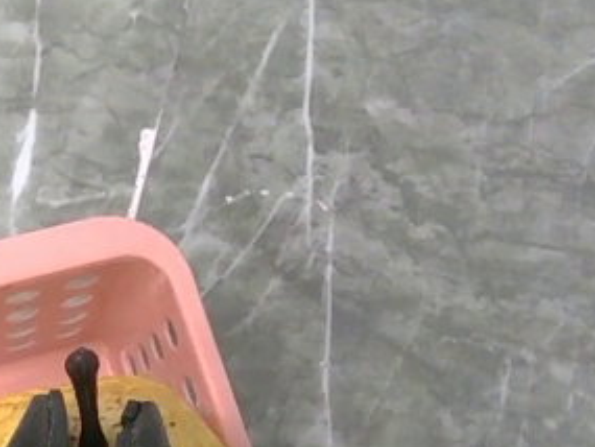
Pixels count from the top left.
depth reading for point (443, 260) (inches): 13
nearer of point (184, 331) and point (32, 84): point (184, 331)
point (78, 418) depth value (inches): 5
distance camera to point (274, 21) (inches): 14
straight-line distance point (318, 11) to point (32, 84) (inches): 4
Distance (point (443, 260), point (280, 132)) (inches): 3
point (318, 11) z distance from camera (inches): 14
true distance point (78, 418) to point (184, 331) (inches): 3
